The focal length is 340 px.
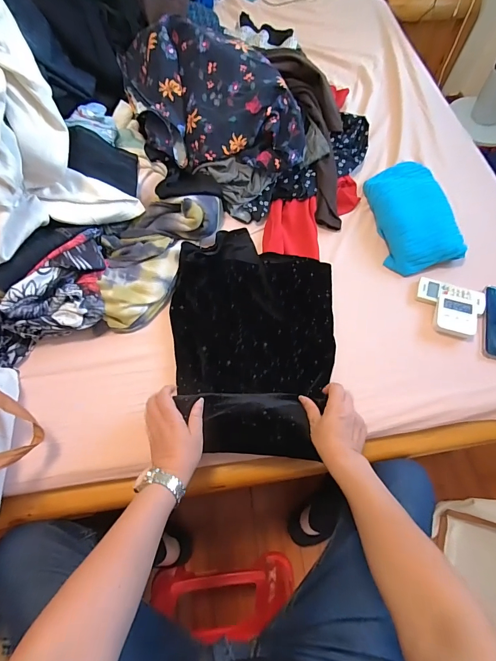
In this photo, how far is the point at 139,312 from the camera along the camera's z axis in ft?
2.240

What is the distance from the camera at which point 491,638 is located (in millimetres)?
304

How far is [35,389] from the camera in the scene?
0.643 meters

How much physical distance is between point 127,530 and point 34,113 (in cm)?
65.1

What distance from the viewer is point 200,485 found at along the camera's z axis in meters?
0.604

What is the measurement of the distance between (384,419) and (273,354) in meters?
0.253

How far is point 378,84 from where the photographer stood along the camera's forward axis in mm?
1001

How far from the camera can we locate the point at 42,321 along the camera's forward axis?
2.081ft

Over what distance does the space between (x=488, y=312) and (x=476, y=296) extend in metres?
0.040

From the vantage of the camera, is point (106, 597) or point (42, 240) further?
point (42, 240)

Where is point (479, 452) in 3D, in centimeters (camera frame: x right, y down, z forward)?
(73.1, 38.4, 108.6)

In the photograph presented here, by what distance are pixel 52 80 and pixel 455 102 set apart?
1.474 metres

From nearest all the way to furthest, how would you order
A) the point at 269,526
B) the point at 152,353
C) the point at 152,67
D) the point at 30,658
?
the point at 30,658 → the point at 152,353 → the point at 152,67 → the point at 269,526

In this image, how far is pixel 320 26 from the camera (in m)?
1.104

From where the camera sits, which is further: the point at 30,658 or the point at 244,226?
the point at 244,226

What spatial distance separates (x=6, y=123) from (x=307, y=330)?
612mm

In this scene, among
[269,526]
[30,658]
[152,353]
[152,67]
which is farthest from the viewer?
[269,526]

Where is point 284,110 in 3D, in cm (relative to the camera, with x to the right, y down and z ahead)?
(8.0, -47.4, 74.0)

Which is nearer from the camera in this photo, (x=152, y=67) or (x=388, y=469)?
(x=388, y=469)

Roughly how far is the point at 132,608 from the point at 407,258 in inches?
29.51

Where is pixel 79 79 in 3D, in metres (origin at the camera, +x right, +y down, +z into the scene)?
(-0.360, -0.535, 0.734)

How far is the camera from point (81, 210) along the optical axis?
68.0cm

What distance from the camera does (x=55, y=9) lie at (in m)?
0.675
